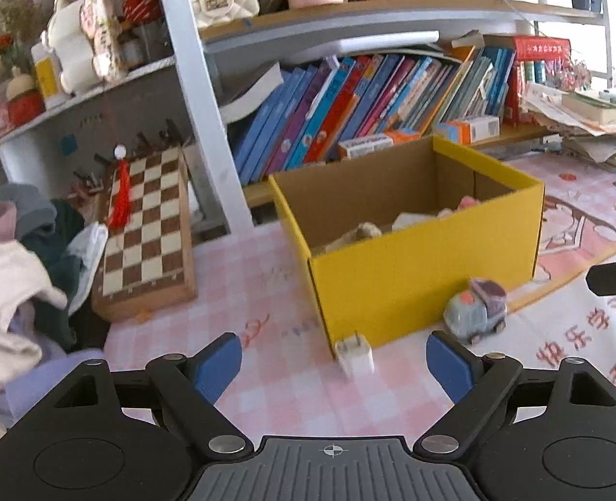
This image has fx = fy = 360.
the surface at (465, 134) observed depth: 63 cm.
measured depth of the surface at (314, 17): 51 cm.
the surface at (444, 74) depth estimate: 63 cm.
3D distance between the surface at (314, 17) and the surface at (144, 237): 44 cm.
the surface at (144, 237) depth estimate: 48 cm.
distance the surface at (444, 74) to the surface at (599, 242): 45 cm.
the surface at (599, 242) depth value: 37 cm.
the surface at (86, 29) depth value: 35 cm.
